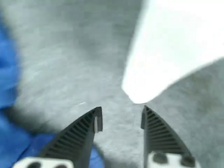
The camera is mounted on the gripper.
How much distance lies between the white shirt seen at [168, 52] and point [160, 52], point to point? 0.7 centimetres
How much distance lies between point [40, 75] and the blue shirt seen at [7, 70], point to point? 2.9 centimetres
How much distance lies between point [119, 91] and point [94, 60], point to point? 4.4 centimetres
How much distance lies between point [103, 64] and point [106, 121], point to point? 7.2 centimetres
closer to camera: point [119, 102] or the blue shirt seen at [7, 70]? the blue shirt seen at [7, 70]
Estimate how far from the lens the white shirt seen at [168, 52] is. 16.1 centimetres
